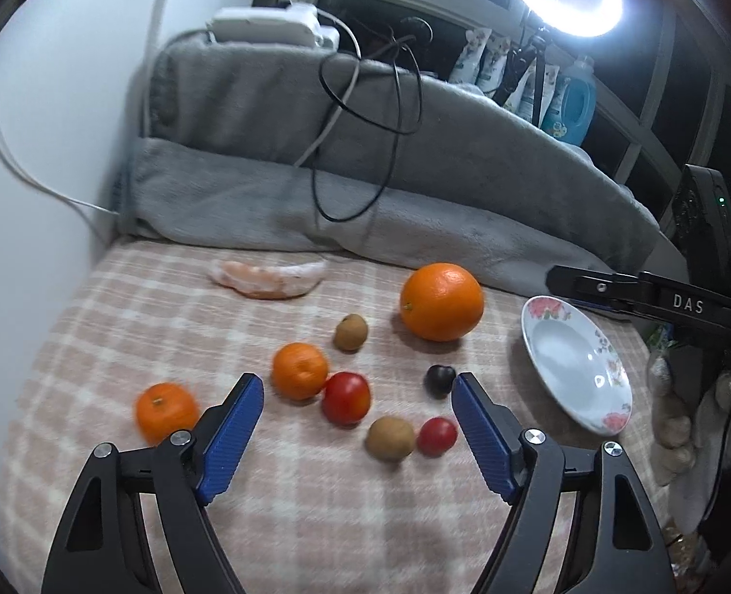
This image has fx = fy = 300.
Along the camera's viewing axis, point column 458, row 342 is 26.1 centimeters out.
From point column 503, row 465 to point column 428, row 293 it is 16.2 centimeters.
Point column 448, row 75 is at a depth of 58.2 centimeters.
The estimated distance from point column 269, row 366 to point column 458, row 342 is 16.5 centimeters.
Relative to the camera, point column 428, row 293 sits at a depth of 22.1 centimeters.
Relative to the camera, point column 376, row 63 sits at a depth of 22.9 centimeters.
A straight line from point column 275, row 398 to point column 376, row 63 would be 31.0 centimeters long.
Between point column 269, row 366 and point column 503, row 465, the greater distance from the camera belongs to point column 269, row 366.
